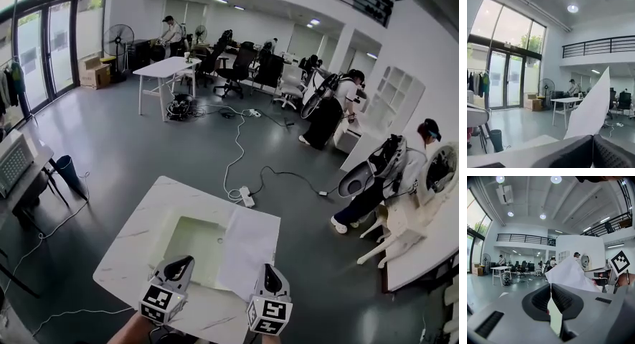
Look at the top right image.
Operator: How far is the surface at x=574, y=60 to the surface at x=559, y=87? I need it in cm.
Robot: approx 205.8 centimetres
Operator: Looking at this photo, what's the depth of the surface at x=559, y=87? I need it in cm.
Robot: About 687.5 centimetres from the camera.
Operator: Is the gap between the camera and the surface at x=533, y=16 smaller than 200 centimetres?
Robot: No.
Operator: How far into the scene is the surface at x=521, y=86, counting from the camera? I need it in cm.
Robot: It's about 582.0 centimetres away.
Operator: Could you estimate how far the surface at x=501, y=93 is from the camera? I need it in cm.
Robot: That's 521.0 centimetres.
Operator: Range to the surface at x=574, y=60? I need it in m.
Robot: It's 6.184 metres away.
